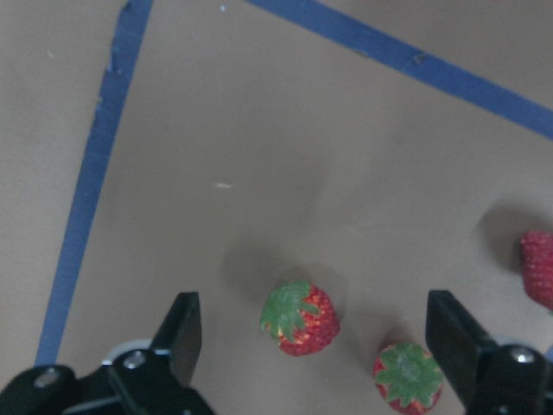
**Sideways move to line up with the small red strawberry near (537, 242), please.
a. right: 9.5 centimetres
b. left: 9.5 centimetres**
a

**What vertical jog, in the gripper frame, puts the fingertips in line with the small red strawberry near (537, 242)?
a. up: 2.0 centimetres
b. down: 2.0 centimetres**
a

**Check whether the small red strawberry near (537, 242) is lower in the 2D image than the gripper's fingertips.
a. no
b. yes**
a

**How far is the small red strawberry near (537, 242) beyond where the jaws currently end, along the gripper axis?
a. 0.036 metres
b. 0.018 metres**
b

